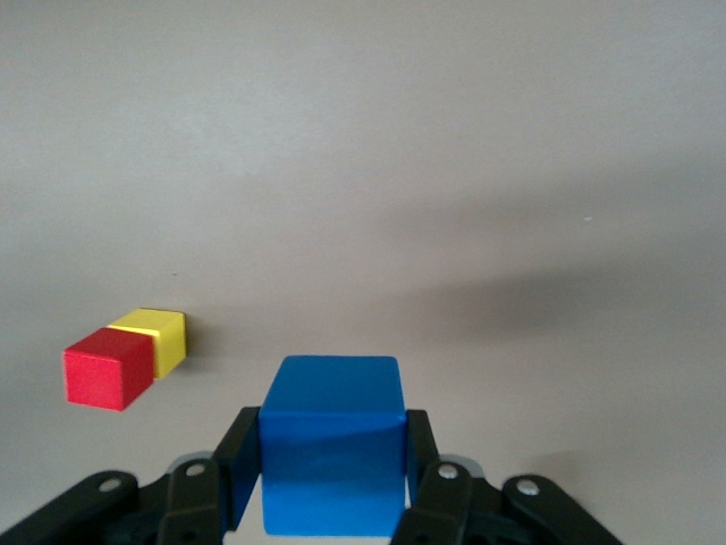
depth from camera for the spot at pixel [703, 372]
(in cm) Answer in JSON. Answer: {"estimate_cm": 40.3}
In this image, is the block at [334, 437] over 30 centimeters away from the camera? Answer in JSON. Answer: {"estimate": false}
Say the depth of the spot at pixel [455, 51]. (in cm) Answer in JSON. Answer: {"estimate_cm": 35.5}
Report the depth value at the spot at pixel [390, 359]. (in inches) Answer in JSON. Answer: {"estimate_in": 7.3}
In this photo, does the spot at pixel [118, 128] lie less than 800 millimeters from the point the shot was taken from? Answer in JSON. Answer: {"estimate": true}
